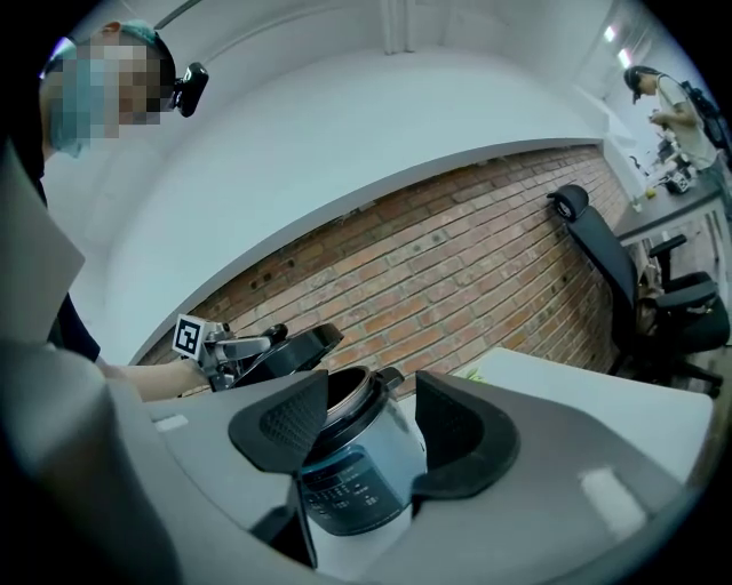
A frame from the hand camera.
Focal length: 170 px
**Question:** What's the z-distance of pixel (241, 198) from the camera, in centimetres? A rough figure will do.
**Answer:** 55 centimetres

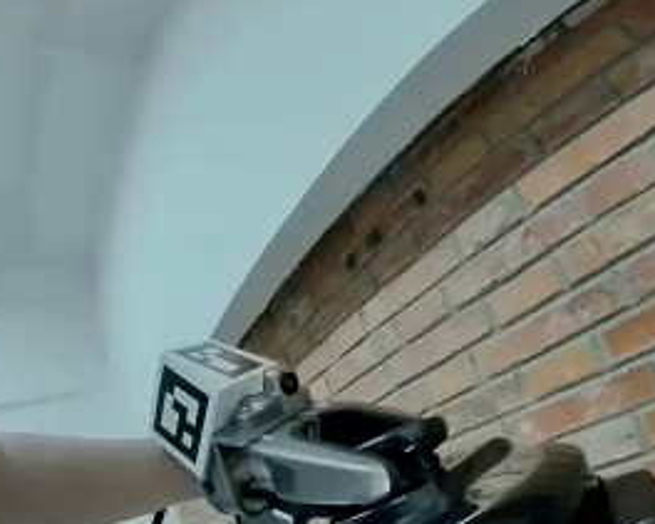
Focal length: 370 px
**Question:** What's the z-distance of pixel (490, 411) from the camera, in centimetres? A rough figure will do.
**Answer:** 48 centimetres

